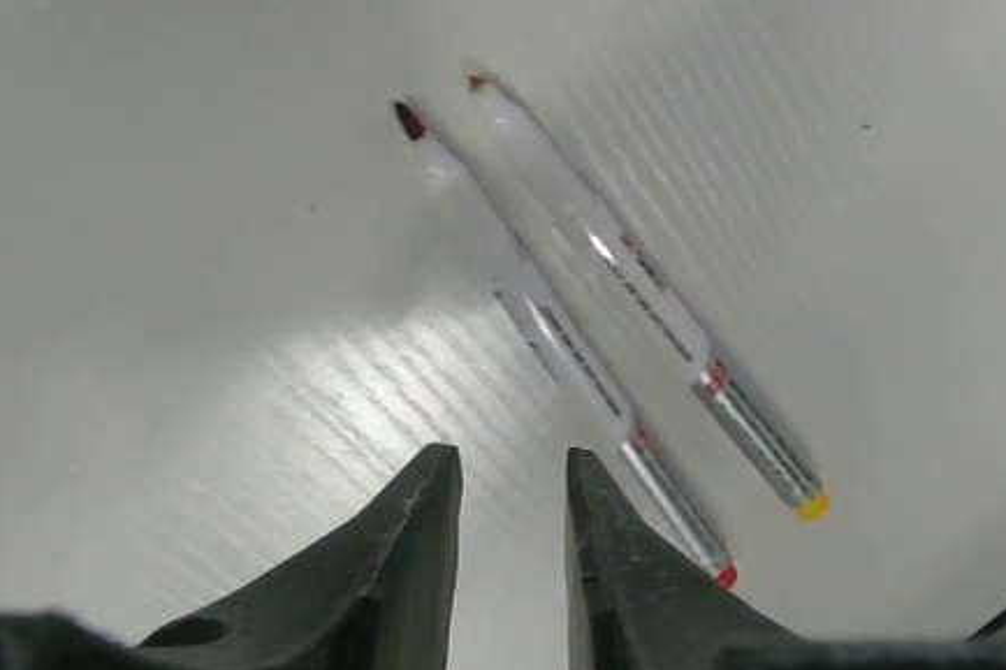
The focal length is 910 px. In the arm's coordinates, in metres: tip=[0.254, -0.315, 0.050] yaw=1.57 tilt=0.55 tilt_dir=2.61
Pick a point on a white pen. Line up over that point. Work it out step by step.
White pen: at (580, 209)
Going straight down, the gripper lands at: (500, 374)
Offset right in the picture: about 0.016 m
Offset up in the picture: about 0.034 m
Picture right, in the arm's axes = (cos(yaw), sin(yaw)) = (cos(1.57), sin(1.57)) = (0.001, 1.000)
Picture up, in the arm's axes = (-sin(yaw), cos(yaw)) = (-1.000, 0.001)
Move = offset right * picture right + offset up * picture up = 0.016 * (0.001, 1.000) + 0.034 * (-1.000, 0.001) = (-0.034, 0.016) m
New position = tip + move = (0.254, -0.315) + (-0.034, 0.016) = (0.220, -0.299) m
Distance to move = sqrt((-0.034)^2 + 0.016^2) = 0.038 m
Lined up before moving (within 0.02 m)? 0.038 >= 0.02, so no
